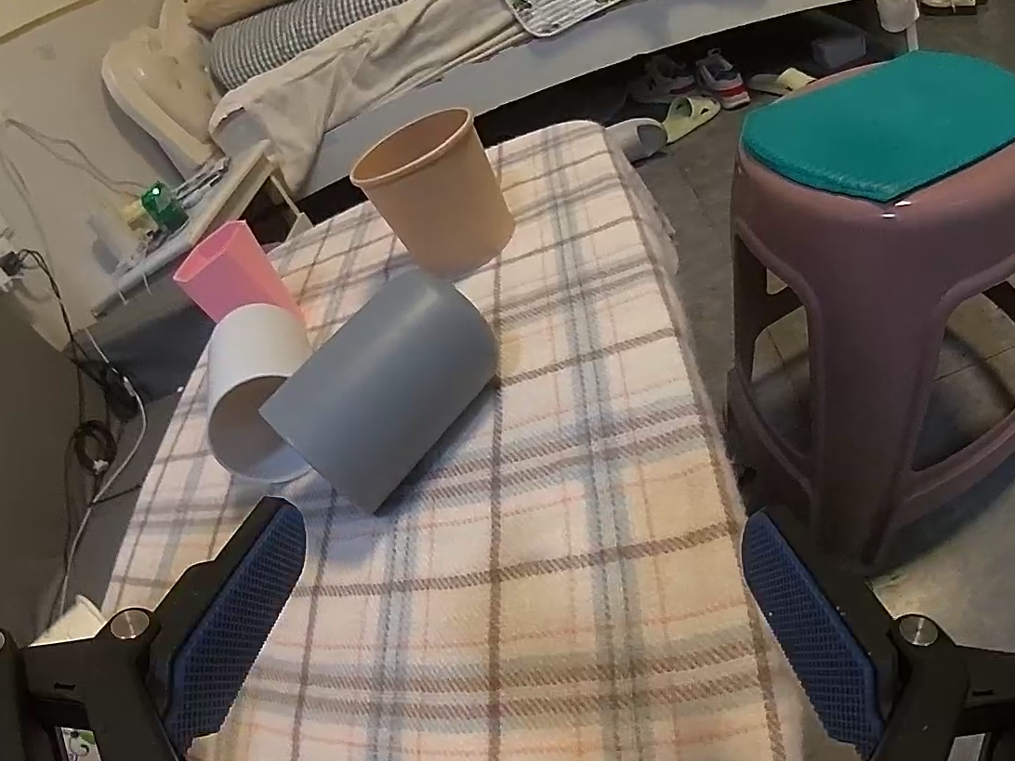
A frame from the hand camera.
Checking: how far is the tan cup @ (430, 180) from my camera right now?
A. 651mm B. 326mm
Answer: B
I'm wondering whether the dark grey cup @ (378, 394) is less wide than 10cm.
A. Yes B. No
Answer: A
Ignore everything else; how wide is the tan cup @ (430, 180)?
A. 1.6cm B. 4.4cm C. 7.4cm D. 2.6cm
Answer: C
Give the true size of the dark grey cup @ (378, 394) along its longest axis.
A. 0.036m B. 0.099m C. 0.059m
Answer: B
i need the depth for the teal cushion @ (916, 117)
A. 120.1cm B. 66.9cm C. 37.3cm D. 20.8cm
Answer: C
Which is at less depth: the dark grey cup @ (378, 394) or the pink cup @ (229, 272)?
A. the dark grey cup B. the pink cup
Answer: A
